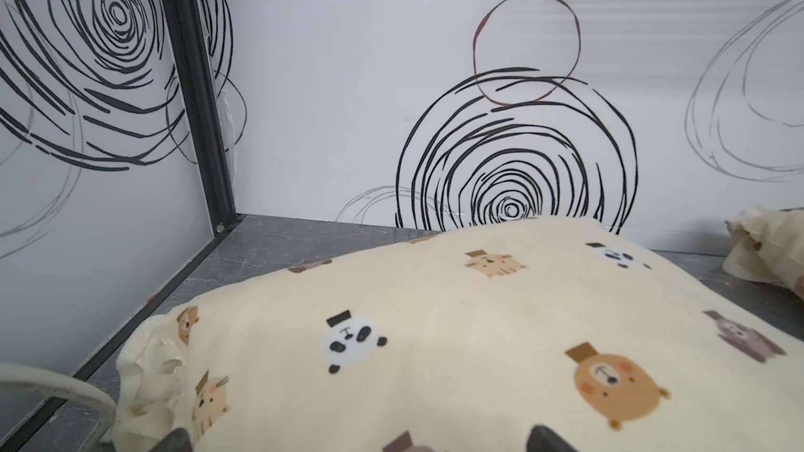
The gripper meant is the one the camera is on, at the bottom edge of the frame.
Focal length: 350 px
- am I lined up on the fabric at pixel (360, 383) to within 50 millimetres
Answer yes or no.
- yes
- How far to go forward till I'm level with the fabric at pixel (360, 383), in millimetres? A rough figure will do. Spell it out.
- thirty-eight millimetres
